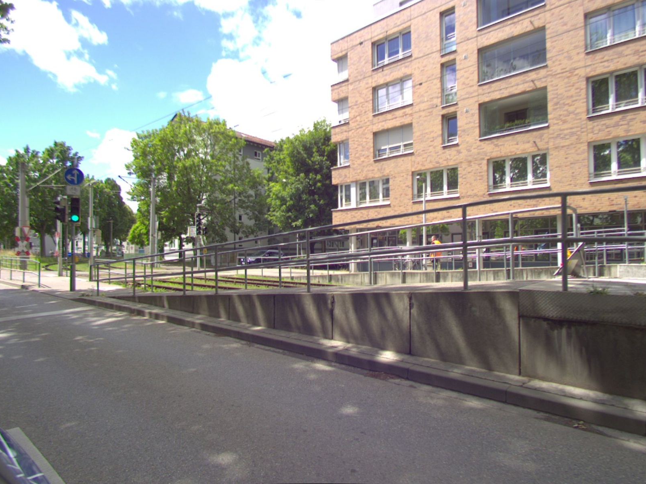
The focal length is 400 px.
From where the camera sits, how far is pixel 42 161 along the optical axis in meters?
49.1

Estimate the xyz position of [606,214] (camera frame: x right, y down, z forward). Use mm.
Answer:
(12429, -1163, 17671)

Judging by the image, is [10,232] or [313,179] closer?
[313,179]

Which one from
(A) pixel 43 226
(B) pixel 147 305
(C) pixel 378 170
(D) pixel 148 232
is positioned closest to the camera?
(B) pixel 147 305

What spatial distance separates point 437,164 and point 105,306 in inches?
694

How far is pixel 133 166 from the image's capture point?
3814 cm

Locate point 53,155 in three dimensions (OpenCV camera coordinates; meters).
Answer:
(-34.23, -10.70, 51.12)

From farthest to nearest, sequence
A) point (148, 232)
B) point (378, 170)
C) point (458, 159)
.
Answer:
point (148, 232), point (378, 170), point (458, 159)

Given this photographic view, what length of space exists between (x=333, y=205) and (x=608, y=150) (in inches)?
673

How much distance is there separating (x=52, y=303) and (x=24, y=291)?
4568mm

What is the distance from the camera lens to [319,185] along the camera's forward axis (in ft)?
92.8

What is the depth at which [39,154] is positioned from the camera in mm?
49711

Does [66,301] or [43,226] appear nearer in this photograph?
[66,301]

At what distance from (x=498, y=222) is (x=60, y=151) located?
53121 millimetres

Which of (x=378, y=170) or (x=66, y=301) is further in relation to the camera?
(x=378, y=170)

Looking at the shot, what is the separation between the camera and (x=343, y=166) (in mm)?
26664

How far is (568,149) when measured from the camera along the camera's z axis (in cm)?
1775

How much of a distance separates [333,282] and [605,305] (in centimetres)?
1425

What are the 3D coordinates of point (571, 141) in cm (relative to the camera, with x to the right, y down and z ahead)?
(1091, -428, 1768)

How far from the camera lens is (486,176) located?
66.1 ft

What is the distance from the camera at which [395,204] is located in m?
23.6

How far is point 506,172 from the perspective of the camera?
19.8 m

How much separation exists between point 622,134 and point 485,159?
18.1 ft
